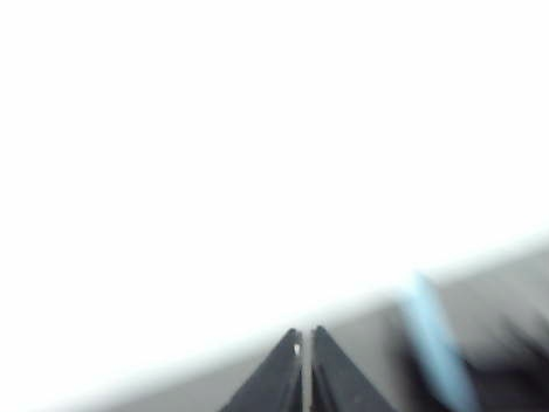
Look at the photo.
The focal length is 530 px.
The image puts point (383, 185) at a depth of 929 mm.
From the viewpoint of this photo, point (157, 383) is 869 mm away.
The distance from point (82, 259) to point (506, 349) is 661 mm.
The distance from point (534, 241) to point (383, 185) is 426 mm.
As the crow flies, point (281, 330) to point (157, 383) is 223 mm.
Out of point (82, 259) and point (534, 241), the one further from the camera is point (534, 241).
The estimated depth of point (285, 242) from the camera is 893 mm.
